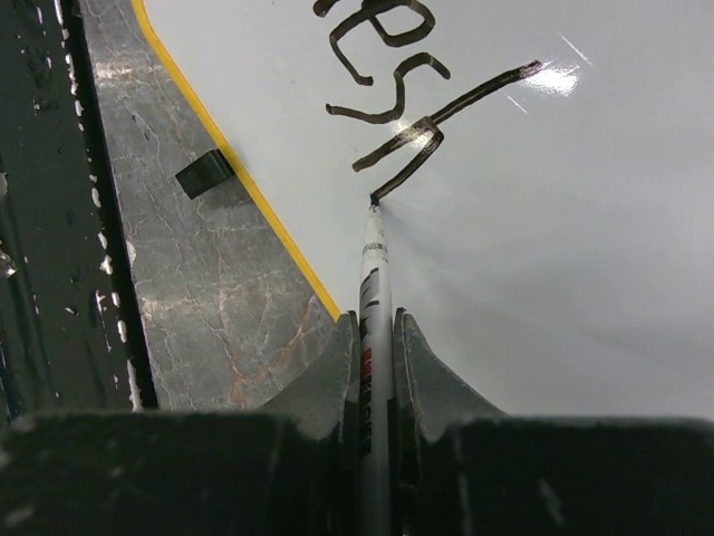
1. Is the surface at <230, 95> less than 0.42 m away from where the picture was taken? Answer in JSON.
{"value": true}
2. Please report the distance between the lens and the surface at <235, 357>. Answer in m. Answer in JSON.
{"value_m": 0.253}
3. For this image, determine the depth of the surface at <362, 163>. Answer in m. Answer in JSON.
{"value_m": 0.180}
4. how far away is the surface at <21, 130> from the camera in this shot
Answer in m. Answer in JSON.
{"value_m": 0.233}
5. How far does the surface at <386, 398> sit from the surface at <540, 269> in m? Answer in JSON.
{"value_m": 0.096}
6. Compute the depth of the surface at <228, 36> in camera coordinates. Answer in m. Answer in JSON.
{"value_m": 0.184}
